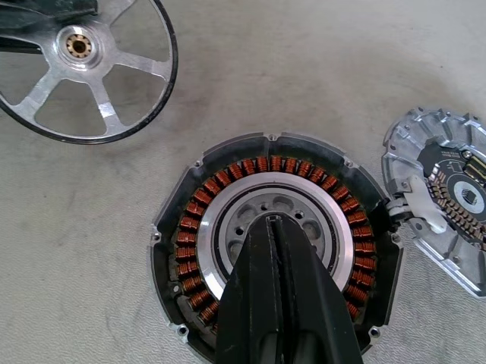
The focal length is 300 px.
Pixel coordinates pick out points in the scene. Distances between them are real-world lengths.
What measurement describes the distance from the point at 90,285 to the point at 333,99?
16.4 centimetres

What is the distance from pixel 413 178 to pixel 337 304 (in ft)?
0.262

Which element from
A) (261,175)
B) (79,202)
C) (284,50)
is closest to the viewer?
(261,175)

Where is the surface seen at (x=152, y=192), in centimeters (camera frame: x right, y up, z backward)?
(-4.5, -0.6, -15.6)

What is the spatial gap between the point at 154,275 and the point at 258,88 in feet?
0.417

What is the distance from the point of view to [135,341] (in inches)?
4.87

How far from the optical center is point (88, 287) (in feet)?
0.438

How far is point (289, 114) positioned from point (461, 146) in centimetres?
8.8

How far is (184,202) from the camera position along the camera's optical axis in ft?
0.429

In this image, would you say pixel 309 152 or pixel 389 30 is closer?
pixel 309 152

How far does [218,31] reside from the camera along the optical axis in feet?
0.691

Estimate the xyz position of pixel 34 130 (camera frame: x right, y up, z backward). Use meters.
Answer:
(-0.090, 0.022, -0.130)

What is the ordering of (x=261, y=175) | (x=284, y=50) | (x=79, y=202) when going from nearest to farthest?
(x=261, y=175) < (x=79, y=202) < (x=284, y=50)

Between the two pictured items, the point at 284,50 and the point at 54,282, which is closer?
the point at 54,282

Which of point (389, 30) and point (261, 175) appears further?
point (389, 30)

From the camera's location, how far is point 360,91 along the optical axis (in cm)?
18.5

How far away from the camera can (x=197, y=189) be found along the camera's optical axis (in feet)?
0.428

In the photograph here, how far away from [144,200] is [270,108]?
8.9 cm

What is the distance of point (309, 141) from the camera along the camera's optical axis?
0.432ft

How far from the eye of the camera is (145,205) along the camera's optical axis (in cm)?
15.2

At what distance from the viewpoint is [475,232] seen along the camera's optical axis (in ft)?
0.401

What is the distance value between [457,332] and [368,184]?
0.072 meters

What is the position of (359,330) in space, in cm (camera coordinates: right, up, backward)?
(4.3, -5.5, -10.9)
